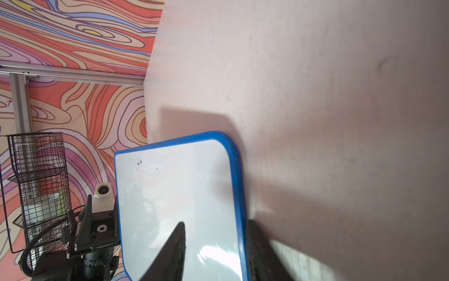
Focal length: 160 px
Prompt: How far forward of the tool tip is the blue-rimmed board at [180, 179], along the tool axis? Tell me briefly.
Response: The axial distance from the jaws to the blue-rimmed board at [180, 179] is 2.4 in.

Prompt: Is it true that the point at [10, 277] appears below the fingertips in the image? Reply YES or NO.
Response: YES.

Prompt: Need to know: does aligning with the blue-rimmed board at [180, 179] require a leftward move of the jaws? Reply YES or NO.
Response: YES

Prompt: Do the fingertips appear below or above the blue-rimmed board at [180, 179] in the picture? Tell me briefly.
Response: In the picture, the fingertips are below the blue-rimmed board at [180, 179].

